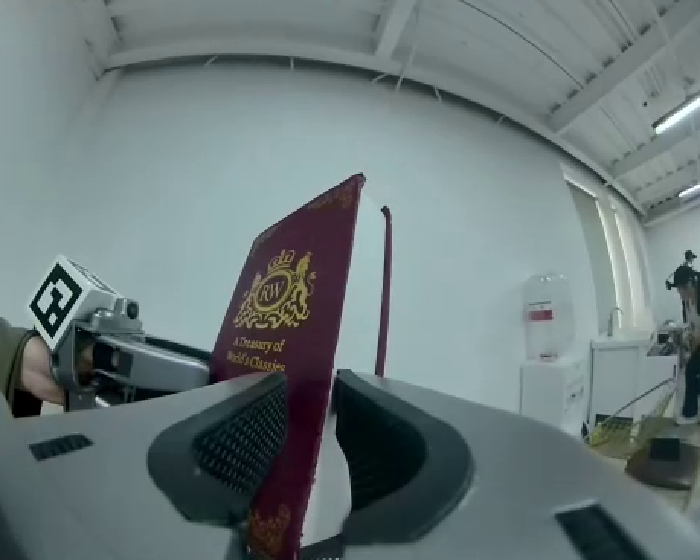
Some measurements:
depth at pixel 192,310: 31.1 inches
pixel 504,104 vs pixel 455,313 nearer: pixel 455,313
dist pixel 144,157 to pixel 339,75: 52.4 inches
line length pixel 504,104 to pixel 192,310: 97.3 inches
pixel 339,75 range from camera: 48.0 inches
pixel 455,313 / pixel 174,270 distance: 51.3 inches
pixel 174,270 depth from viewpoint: 31.0 inches
